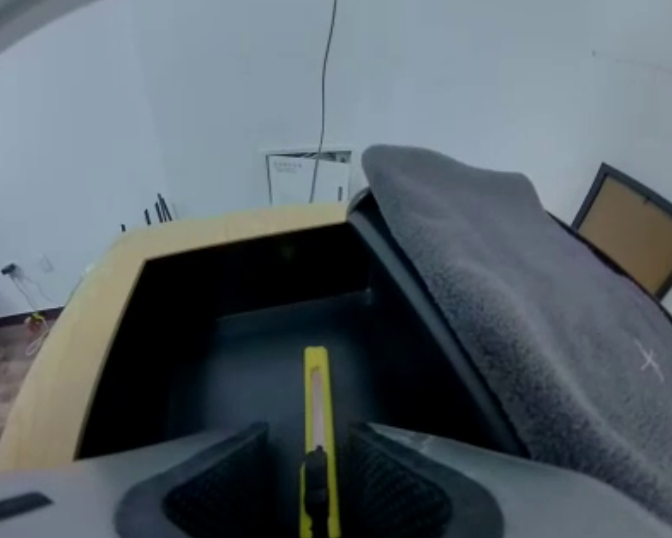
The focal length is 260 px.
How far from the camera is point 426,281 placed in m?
0.087

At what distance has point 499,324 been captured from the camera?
0.210 ft

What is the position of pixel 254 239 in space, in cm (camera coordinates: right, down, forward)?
(-4.5, -1.7, 14.0)

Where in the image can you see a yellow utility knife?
(318, 434)

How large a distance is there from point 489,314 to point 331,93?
2.838 ft

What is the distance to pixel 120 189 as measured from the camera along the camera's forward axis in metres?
0.779

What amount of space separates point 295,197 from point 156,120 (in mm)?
514

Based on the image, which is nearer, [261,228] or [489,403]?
[489,403]

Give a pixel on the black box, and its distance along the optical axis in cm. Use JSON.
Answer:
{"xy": [256, 331], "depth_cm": 15.1}

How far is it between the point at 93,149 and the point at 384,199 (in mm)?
1115

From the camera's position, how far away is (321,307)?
0.548ft

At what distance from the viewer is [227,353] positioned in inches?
5.44

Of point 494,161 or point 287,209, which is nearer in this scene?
point 287,209

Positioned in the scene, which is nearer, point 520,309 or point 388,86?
point 520,309

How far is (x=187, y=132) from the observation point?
69.6cm

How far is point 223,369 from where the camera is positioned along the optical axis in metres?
0.130

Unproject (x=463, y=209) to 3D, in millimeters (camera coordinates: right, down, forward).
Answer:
(57, -27, 111)

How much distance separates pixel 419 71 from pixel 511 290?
72.8 cm

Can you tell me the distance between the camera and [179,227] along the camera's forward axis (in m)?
0.280
